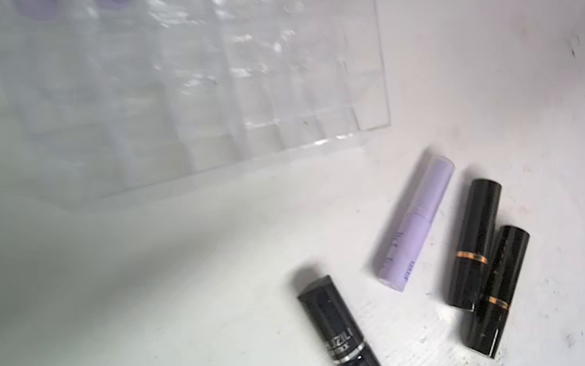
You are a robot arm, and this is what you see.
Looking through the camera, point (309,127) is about 8.7 in away.
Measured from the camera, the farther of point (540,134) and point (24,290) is point (540,134).
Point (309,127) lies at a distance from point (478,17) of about 6.1 in.
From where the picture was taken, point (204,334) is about 7.7 in away.
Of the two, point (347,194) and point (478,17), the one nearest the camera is point (347,194).
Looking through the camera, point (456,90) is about 9.7 in away.
